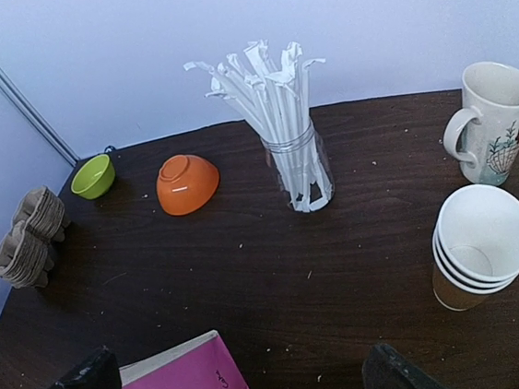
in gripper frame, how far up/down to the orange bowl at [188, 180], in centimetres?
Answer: down: 7.8 cm
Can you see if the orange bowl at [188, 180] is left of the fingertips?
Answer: yes
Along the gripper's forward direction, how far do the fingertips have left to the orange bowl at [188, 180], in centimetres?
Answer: 40.5 cm
